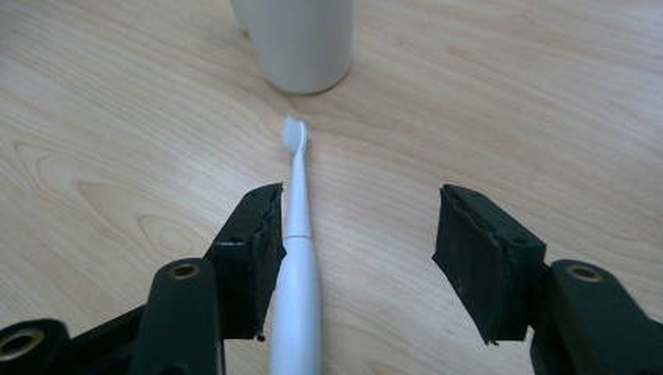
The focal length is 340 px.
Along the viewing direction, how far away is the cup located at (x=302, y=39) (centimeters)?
The depth is 20.6 cm.
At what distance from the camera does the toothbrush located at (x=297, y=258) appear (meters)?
It's about 0.177 m away.
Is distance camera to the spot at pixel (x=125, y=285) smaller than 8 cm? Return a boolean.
False
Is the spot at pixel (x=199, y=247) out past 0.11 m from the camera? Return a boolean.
True
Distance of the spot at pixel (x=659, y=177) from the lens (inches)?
The depth is 8.1 in.
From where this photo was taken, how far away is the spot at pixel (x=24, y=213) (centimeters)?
That's 22.2 cm.
